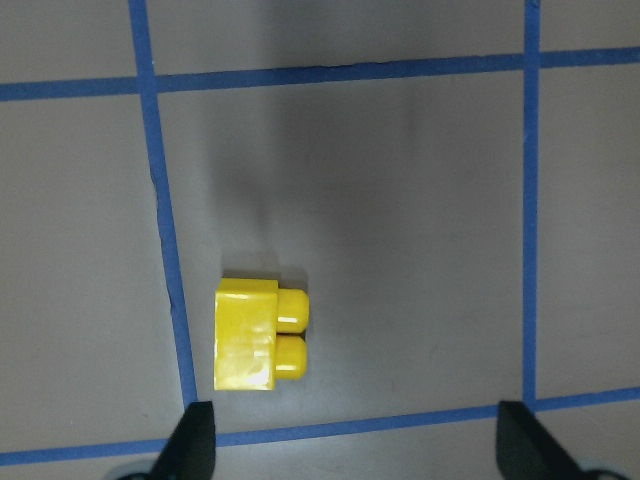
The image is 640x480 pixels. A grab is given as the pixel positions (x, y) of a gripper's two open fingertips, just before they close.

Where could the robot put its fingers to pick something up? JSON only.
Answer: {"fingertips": [[203, 327], [322, 327]]}

